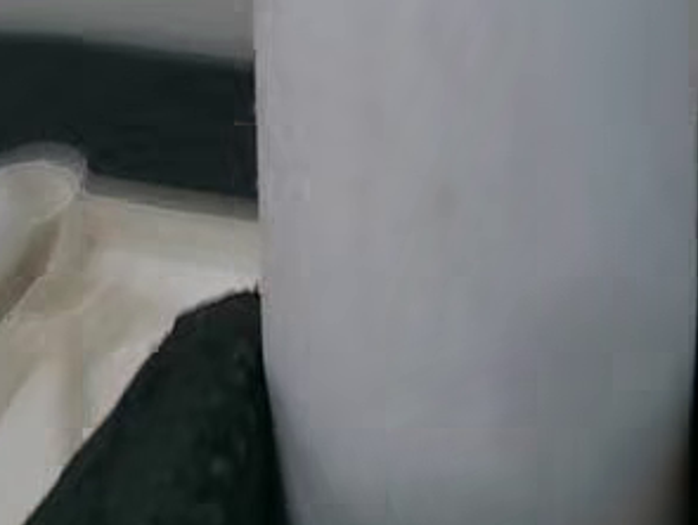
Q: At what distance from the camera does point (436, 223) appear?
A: about 6.6 cm
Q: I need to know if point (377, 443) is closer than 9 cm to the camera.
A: yep
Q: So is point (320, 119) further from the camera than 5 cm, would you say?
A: yep
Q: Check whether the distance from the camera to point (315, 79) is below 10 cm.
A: yep
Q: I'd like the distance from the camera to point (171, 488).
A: about 6.5 cm
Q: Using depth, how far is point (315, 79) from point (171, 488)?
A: about 3.0 cm
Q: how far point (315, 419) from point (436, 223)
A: about 1.8 cm
